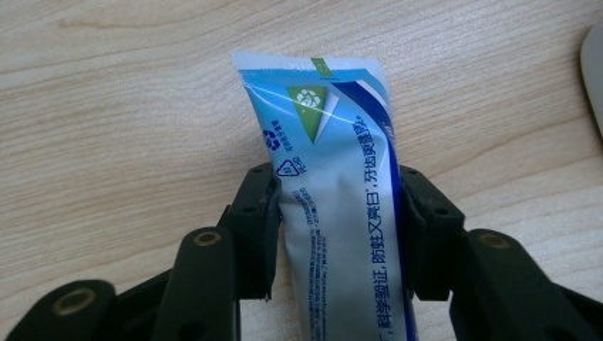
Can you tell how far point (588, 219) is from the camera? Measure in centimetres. 11 centimetres.
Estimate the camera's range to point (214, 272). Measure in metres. 0.06 metres.
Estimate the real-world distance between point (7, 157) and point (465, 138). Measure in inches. 7 inches.
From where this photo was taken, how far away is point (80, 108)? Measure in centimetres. 12 centimetres.
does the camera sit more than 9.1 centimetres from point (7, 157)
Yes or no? Yes.
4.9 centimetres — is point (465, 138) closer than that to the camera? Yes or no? No.
